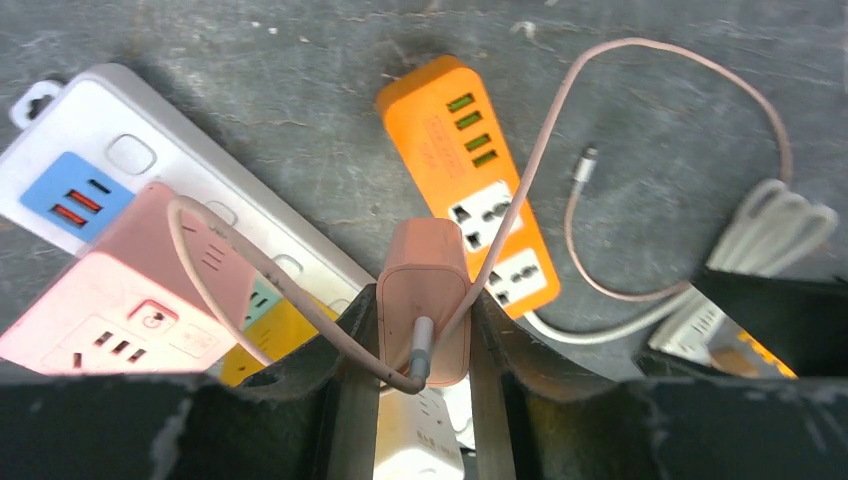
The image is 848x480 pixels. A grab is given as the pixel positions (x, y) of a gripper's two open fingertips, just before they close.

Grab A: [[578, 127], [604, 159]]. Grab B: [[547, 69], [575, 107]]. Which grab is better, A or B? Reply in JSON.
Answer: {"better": "B", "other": "misses"}

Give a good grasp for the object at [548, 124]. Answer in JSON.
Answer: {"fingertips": [[541, 88], [565, 124]]}

